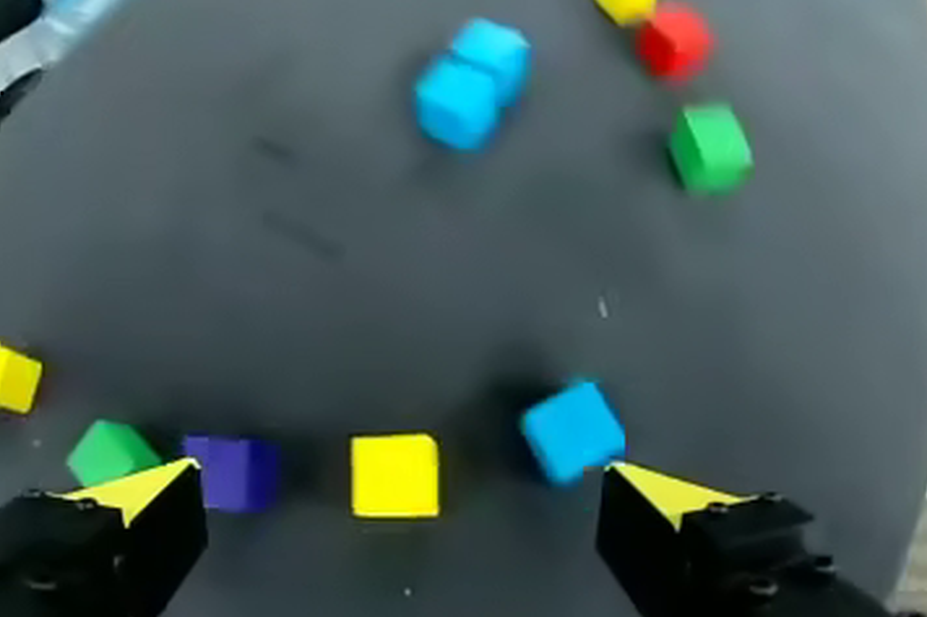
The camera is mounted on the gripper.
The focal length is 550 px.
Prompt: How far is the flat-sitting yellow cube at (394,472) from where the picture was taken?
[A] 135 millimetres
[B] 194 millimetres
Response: [B] 194 millimetres

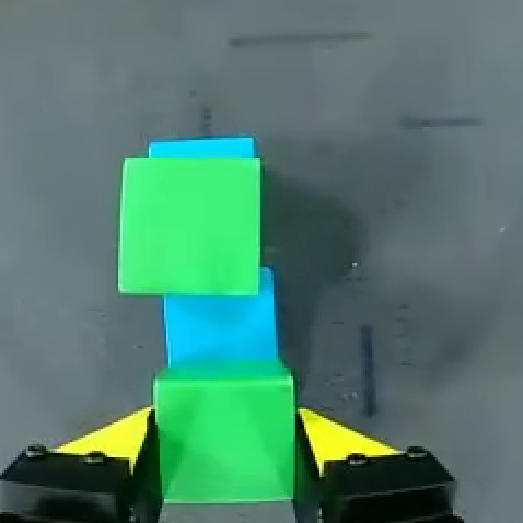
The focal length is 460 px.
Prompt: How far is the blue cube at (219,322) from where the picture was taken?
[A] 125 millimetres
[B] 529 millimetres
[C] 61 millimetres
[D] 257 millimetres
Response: [A] 125 millimetres

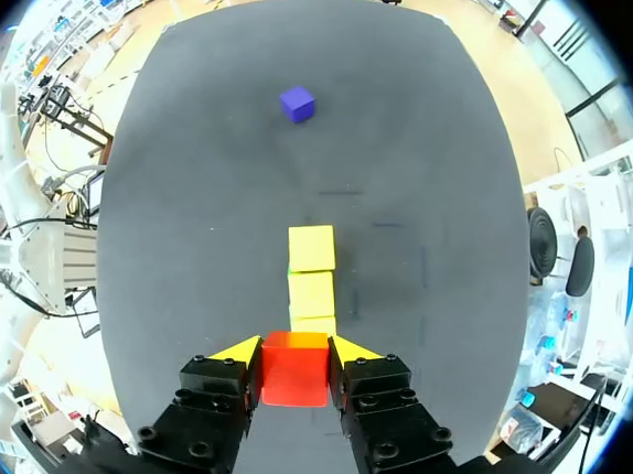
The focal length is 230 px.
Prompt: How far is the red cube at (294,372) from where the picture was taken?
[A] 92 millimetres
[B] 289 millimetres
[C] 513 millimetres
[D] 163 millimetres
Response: [A] 92 millimetres

